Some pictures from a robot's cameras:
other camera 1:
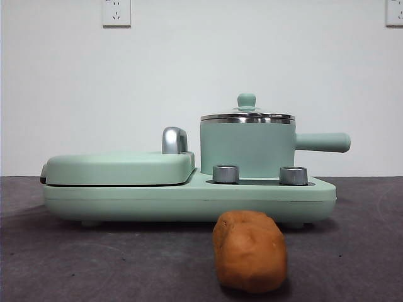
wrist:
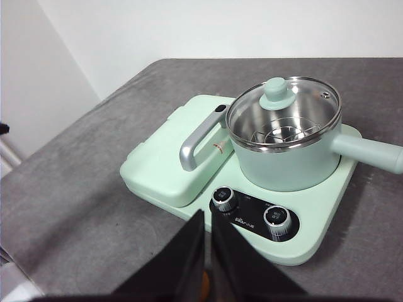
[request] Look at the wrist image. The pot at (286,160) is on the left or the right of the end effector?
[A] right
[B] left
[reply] [A] right
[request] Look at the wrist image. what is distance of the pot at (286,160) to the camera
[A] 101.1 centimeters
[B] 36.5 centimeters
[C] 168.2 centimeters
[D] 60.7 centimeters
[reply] [B] 36.5 centimeters
